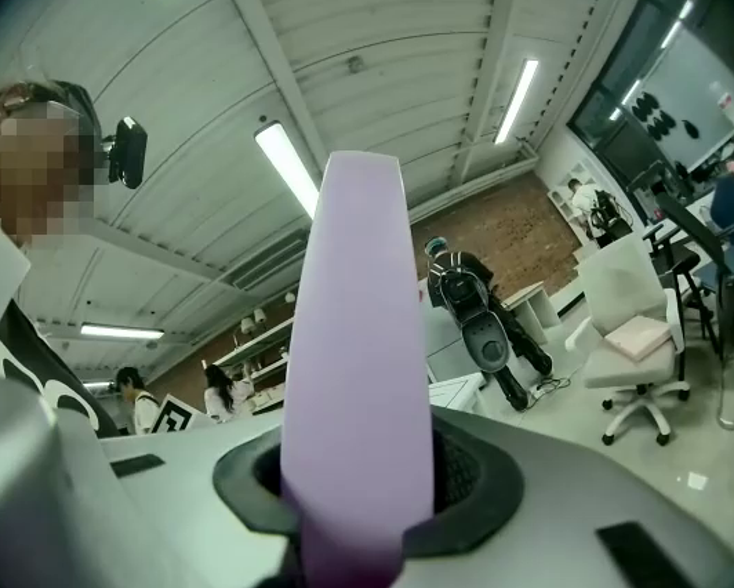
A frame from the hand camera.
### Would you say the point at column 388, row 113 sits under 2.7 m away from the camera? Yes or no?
Yes.

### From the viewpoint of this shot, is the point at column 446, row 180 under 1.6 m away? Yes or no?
No.

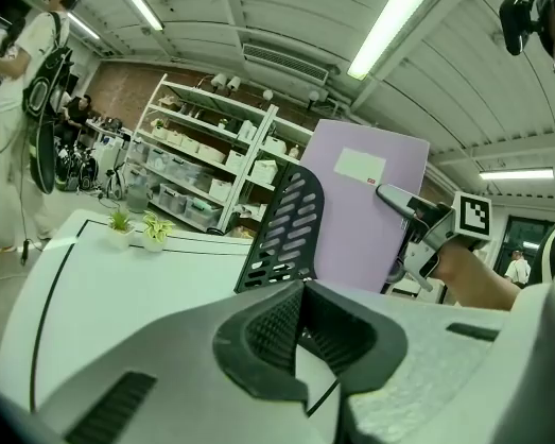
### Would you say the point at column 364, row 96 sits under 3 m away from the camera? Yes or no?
Yes.

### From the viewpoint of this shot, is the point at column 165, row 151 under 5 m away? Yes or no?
Yes.

